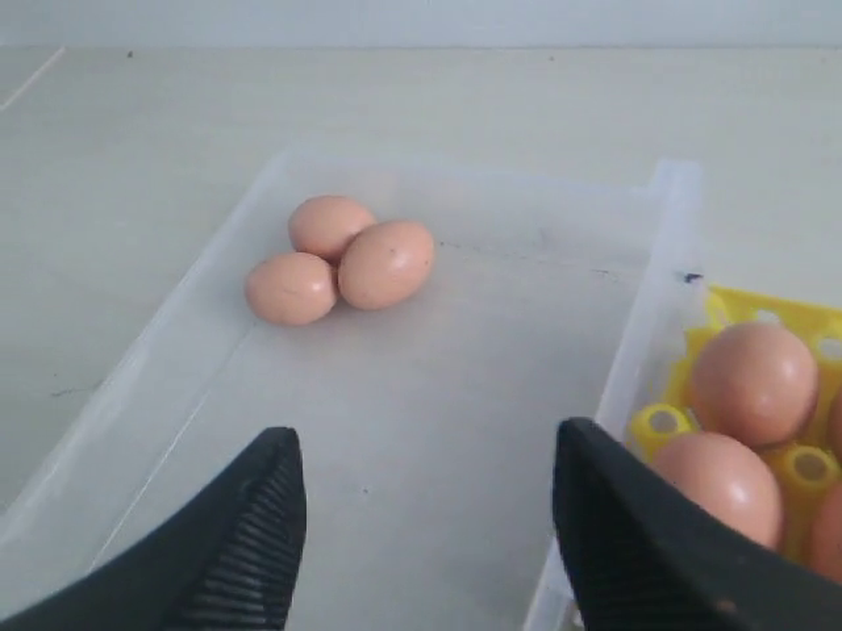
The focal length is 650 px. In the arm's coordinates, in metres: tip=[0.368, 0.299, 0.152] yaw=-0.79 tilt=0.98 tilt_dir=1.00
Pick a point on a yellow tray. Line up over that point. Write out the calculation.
Yellow tray: at (737, 309)
Where the gripper would land: (546, 608)
Gap right in the image ≈ 0.094 m
Gap up in the image ≈ 0.107 m
Image right, in the arm's axes = (cos(yaw), sin(yaw)) = (cos(-0.79), sin(-0.79)) = (0.704, -0.710)
Image up, in the arm's axes = (-sin(yaw), cos(yaw)) = (0.710, 0.704)
Move = gap right × image right + gap up × image up = 0.094 × (0.704, -0.710) + 0.107 × (0.710, 0.704) = (0.142, 0.009) m
New position = tip + move = (0.368, 0.299) + (0.142, 0.009) = (0.510, 0.308) m
Length of the move = √(0.142² + 0.009²) = 0.142 m
Lined up before the move (within 0.02 m)? 0.142 ≥ 0.02, so no
